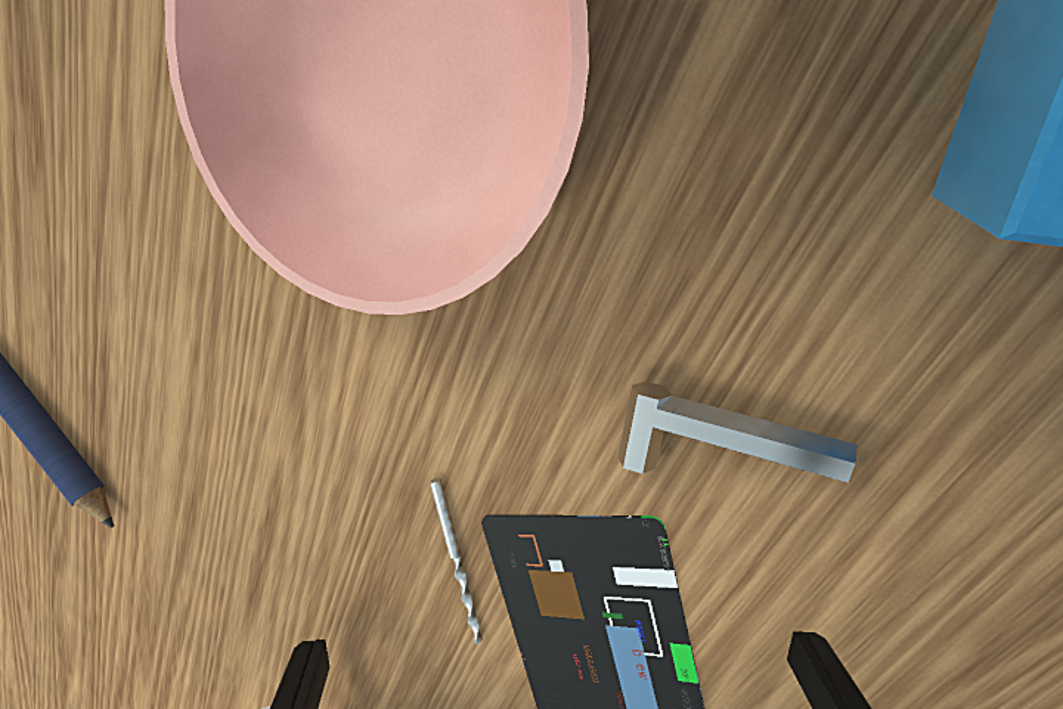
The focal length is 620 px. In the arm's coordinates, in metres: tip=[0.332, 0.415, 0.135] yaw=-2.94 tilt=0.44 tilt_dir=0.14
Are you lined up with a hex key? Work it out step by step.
Hex key: pixel (727, 432)
Going straight down, the gripper lands at: (635, 477)
Error right in the image ~ 0.020 m
Error up in the image ~ 0.021 m
Image right, in the arm's axes = (cos(yaw), sin(yaw)) = (cos(-2.94), sin(-2.94)) = (-0.980, -0.200)
Image up, in the arm's axes = (-sin(yaw), cos(yaw)) = (0.200, -0.980)
Move = error right * image right + error up * image up = 0.020 * (-0.980, -0.200) + 0.021 * (0.200, -0.980) = (-0.015, -0.025) m
New position = tip + move = (0.332, 0.415) + (-0.015, -0.025) = (0.317, 0.390) m
Length of the move = sqrt((-0.015)**2 + (-0.025)**2) = 0.029 m
Lined up (within 0.02 m)? 0.029 >= 0.02, so no
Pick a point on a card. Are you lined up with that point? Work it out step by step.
Card: pixel (595, 610)
Going straight down, the gripper lands at: (635, 477)
Error right in the image ~ -0.008 m
Error up in the image ~ -0.045 m
Image right, in the arm's axes = (cos(yaw), sin(yaw)) = (cos(-2.94), sin(-2.94)) = (-0.980, -0.200)
Image up, in the arm's axes = (-sin(yaw), cos(yaw)) = (0.200, -0.980)
Move = error right * image right + error up * image up = -0.008 * (-0.980, -0.200) + (-0.045) * (0.200, -0.980) = (-0.001, 0.046) m
New position = tip + move = (0.332, 0.415) + (-0.001, 0.046) = (0.331, 0.461) m
Length of the move = sqrt((-0.001)**2 + 0.046**2) = 0.046 m
Lined up (within 0.02 m)? 0.046 >= 0.02, so no
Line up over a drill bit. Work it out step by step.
Drill bit: pixel (455, 553)
Going straight down, the gripper lands at: (635, 477)
Error right in the image ~ -0.052 m
Error up in the image ~ -0.037 m
Image right, in the arm's axes = (cos(yaw), sin(yaw)) = (cos(-2.94), sin(-2.94)) = (-0.980, -0.200)
Image up, in the arm's axes = (-sin(yaw), cos(yaw)) = (0.200, -0.980)
Move = error right * image right + error up * image up = -0.052 * (-0.980, -0.200) + (-0.037) * (0.200, -0.980) = (0.044, 0.047) m
New position = tip + move = (0.332, 0.415) + (0.044, 0.047) = (0.376, 0.462) m
Length of the move = sqrt(0.044**2 + 0.047**2) = 0.064 m
Lined up before moving (within 0.02 m)? 0.064 >= 0.02, so no
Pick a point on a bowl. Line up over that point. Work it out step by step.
Bowl: pixel (381, 135)
Going straight down, the gripper lands at: (635, 477)
Error right in the image ~ -0.067 m
Error up in the image ~ 0.082 m
Image right, in the arm's axes = (cos(yaw), sin(yaw)) = (cos(-2.94), sin(-2.94)) = (-0.980, -0.200)
Image up, in the arm's axes = (-sin(yaw), cos(yaw)) = (0.200, -0.980)
Move = error right * image right + error up * image up = -0.067 * (-0.980, -0.200) + 0.082 * (0.200, -0.980) = (0.082, -0.067) m
New position = tip + move = (0.332, 0.415) + (0.082, -0.067) = (0.414, 0.348) m
Length of the move = sqrt(0.082**2 + (-0.067)**2) = 0.106 m
Lined up before moving (within 0.02 m)? 0.106 >= 0.02, so no
